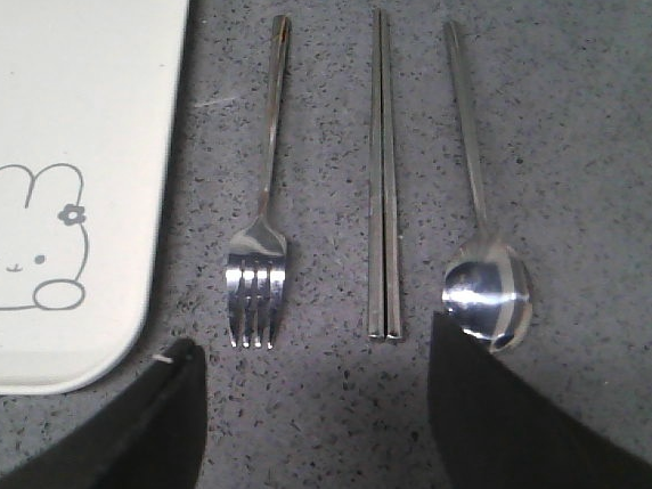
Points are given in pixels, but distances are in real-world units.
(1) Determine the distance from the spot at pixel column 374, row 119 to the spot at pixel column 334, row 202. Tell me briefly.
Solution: Around 2.0 inches.
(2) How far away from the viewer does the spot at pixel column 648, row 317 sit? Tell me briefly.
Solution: Maybe 9.3 inches.
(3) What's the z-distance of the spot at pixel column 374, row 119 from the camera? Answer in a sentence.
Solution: The camera is 10.9 inches from the spot at pixel column 374, row 119.
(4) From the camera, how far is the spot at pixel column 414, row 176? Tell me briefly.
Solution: 10.4 inches from the camera.
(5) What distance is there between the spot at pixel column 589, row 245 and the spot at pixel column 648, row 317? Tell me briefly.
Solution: Close to 1.4 inches.
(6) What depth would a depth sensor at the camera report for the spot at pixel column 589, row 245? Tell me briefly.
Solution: Looks like 9.9 inches.
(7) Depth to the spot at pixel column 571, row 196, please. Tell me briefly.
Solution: Approximately 10.3 inches.
